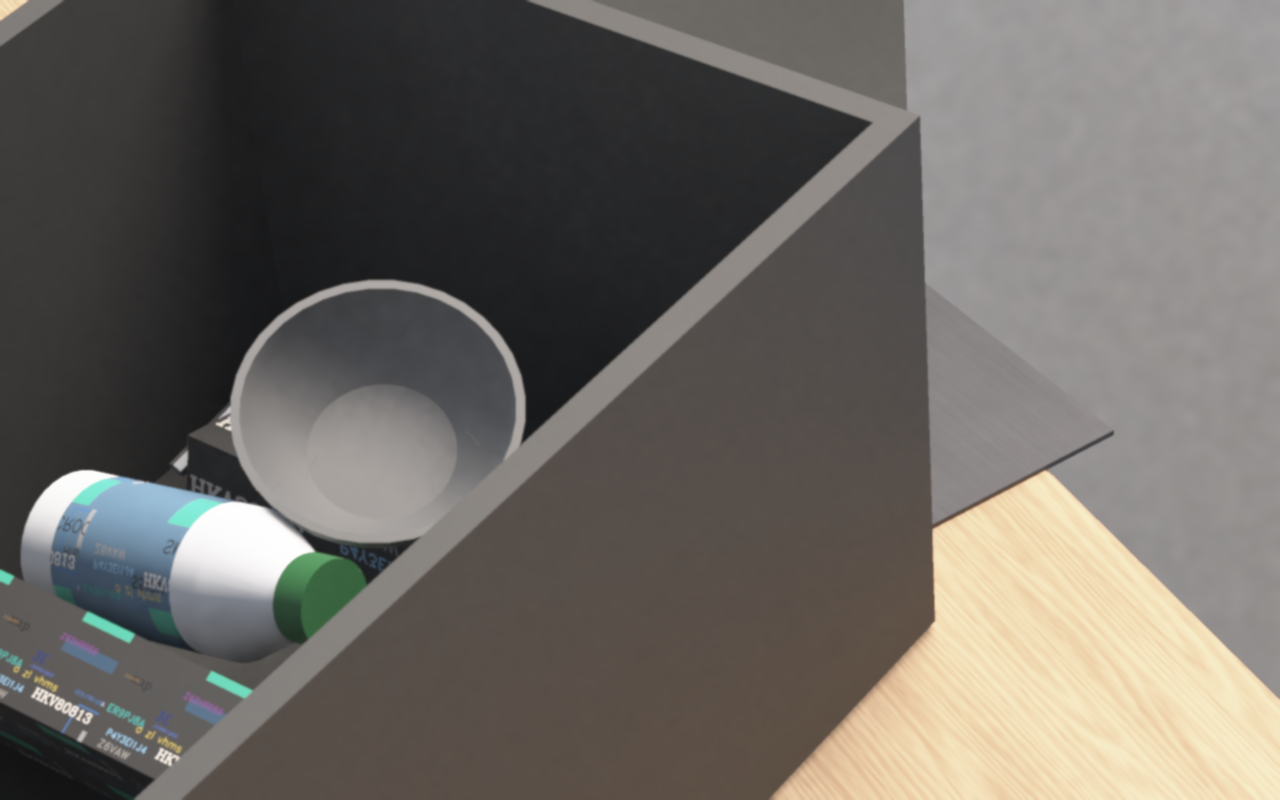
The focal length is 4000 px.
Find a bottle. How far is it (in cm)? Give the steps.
Location: (183, 566)
Edge pixels: (174, 646), (210, 496)
Size in pixels = sqrt((210 - 174)^2 + (646 - 496)^2) = 154 px
Real size: about 5.0 cm
Distance from the camera = focal length * real size / size in pixels = 4000 * 5.0 / 154 = 129.9 cm
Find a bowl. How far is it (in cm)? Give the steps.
Location: (375, 411)
Edge pixels: (268, 501), (474, 311)
Size in pixels = sqrt((474 - 268)^2 + (501 - 311)^2) = 280 px
Real size: about 9.4 cm
Distance from the camera = focal length * real size / size in pixels = 4000 * 9.4 / 280 = 134.3 cm
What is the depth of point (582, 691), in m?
1.224
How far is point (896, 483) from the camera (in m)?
1.356
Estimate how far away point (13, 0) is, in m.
1.777
